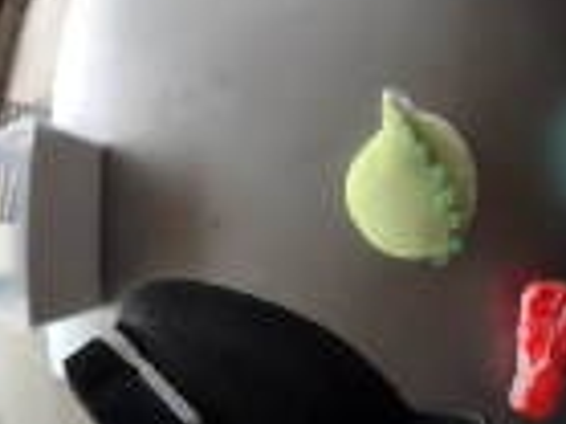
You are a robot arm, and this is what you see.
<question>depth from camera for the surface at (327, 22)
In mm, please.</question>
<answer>393 mm.</answer>
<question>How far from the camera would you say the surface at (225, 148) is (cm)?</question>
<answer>44.4 cm.</answer>
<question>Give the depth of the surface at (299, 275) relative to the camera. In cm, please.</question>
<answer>42.0 cm.</answer>
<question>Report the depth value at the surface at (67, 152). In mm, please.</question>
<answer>442 mm.</answer>
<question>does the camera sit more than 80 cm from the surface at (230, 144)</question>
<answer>No.</answer>
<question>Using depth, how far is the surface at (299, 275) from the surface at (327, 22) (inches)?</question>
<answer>13.3 in.</answer>
